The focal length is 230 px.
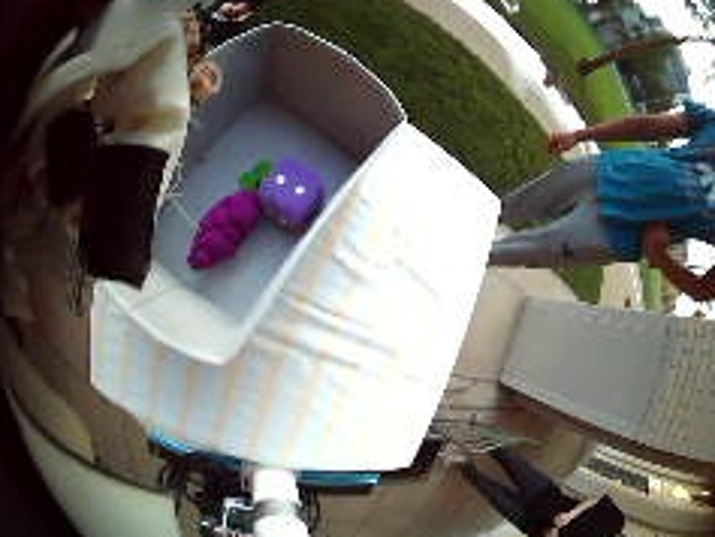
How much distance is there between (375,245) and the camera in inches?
15.63

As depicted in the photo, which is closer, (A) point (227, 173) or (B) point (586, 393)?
(A) point (227, 173)

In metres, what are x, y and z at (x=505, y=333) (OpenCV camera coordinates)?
(1.161, 0.537, 1.535)

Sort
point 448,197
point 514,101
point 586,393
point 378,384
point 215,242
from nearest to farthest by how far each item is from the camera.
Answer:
1. point 215,242
2. point 378,384
3. point 448,197
4. point 586,393
5. point 514,101

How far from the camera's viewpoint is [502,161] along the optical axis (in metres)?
1.463

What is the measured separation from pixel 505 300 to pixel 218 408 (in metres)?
1.827

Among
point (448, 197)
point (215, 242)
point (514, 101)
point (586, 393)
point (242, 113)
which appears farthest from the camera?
point (514, 101)

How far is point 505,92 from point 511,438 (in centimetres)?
260.9

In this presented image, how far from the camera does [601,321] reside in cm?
93.9

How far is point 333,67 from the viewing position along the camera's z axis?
22.7 cm

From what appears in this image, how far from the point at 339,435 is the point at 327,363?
6.35 inches

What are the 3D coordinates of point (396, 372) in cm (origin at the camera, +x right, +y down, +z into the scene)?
(7.1, 20.4, 41.7)

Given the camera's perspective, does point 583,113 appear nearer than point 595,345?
No

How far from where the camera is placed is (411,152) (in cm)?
41.3

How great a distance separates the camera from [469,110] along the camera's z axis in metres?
1.350

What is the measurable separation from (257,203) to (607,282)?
13.452 ft

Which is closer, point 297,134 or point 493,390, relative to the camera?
point 297,134

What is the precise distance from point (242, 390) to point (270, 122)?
1.420 feet

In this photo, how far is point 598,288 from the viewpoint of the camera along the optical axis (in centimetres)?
199.5

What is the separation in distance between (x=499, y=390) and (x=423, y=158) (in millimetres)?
2016

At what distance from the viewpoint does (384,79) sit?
115.1cm

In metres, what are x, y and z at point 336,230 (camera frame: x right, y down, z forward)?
(-0.036, -0.061, 0.375)

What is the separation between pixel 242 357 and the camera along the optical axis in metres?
0.334
